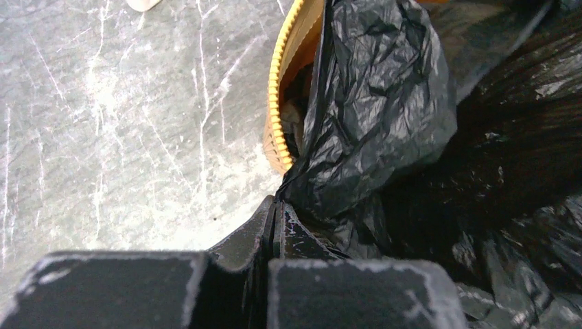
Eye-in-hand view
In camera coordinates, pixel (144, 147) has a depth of 39.2 cm.
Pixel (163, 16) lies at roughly 39.2 cm from the camera.
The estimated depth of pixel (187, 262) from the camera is 3.4 cm.
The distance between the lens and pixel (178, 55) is 39.7 cm.
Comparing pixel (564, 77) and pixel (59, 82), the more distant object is pixel (59, 82).
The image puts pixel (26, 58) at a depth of 36.3 cm.
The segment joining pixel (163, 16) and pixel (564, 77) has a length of 44.2 cm.
